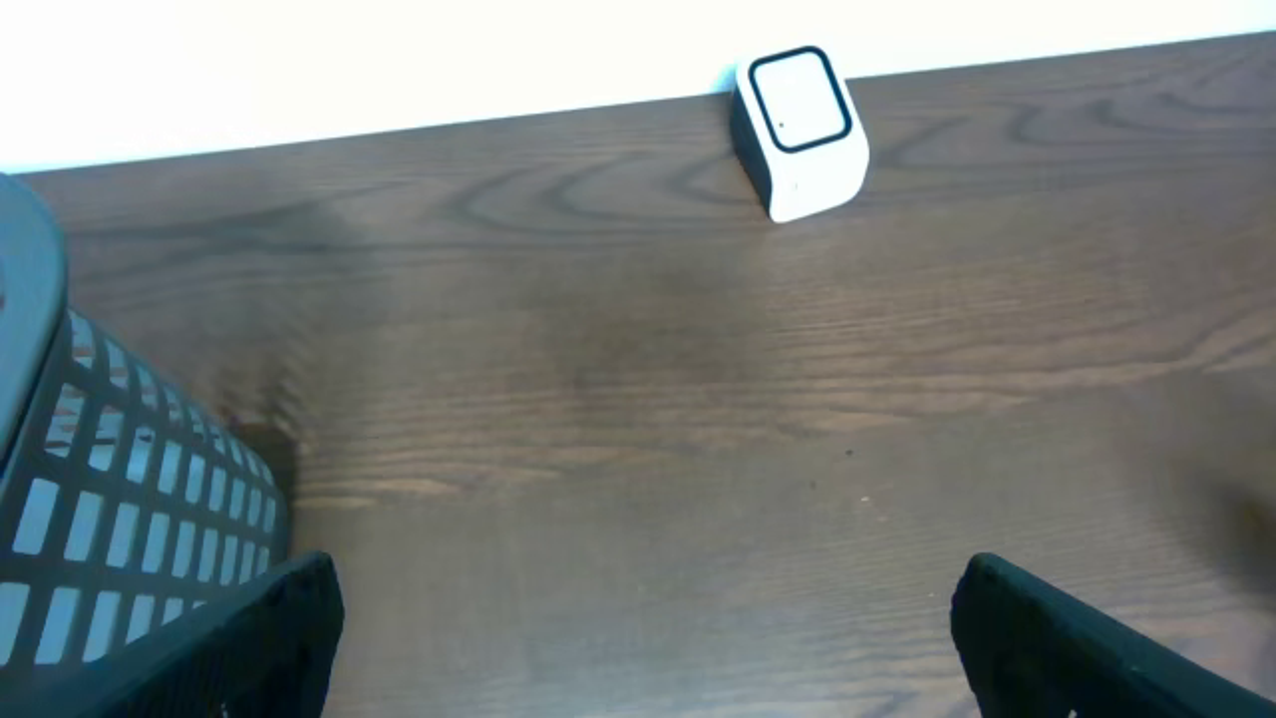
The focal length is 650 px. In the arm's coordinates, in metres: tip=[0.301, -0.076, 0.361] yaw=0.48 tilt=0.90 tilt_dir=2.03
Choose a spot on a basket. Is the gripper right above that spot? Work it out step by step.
Basket: pixel (100, 497)
Where the gripper would land: (626, 647)
Gap right in the picture ≈ -0.216 m
Gap up in the picture ≈ 0.049 m
Picture right, in the arm's axes = (cos(yaw), sin(yaw)) = (cos(0.48), sin(0.48)) = (0.887, 0.462)
Picture up, in the arm's axes = (-sin(yaw), cos(yaw)) = (-0.462, 0.887)
Move = gap right × picture right + gap up × picture up = -0.216 × (0.887, 0.462) + 0.049 × (-0.462, 0.887) = (-0.214, -0.056) m
Goal = tip + move = (0.301, -0.076) + (-0.214, -0.056) = (0.087, -0.132) m
Length of the move = √((-0.214)² + (-0.056)²) = 0.221 m
Lined up (within 0.02 m)? 0.221 ≥ 0.02, so no
